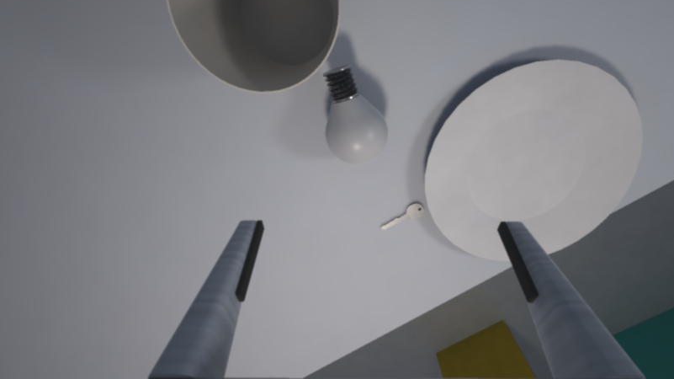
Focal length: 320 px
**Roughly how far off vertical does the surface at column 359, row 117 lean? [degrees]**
52

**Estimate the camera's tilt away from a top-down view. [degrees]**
26

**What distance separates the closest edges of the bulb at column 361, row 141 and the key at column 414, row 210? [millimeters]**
84

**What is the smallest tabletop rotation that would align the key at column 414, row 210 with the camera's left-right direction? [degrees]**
32

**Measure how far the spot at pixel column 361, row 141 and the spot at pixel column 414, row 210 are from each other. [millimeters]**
129

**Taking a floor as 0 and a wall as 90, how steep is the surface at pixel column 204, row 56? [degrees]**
88

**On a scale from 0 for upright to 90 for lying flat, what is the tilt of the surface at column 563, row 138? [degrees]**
90

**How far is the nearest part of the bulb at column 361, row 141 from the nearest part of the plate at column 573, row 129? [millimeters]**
50

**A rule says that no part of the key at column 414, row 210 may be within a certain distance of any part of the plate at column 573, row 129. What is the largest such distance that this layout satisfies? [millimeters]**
14

